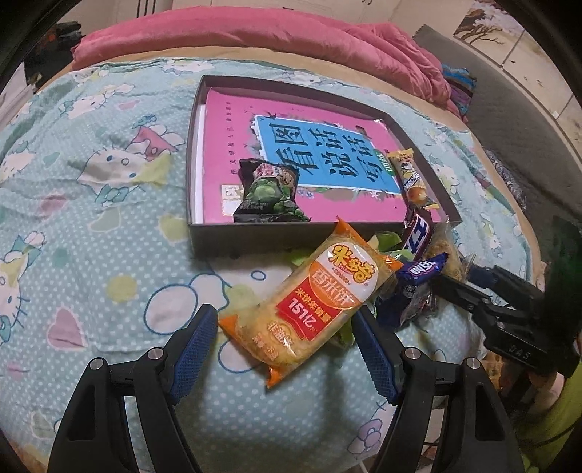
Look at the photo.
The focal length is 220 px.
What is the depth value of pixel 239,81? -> The camera is 224 millimeters from pixel 239,81.
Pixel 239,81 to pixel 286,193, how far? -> That's roughly 194 millimeters.
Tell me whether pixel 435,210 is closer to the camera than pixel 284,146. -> no
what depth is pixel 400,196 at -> The depth is 240 millimeters.
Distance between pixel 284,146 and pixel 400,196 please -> About 147 millimeters, straight-line.
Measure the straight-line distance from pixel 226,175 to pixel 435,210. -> They're about 266 millimeters apart.
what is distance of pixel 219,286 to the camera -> Pixel 219,286 sits about 135 millimeters away.
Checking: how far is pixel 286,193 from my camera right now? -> I'd say 161 millimeters.
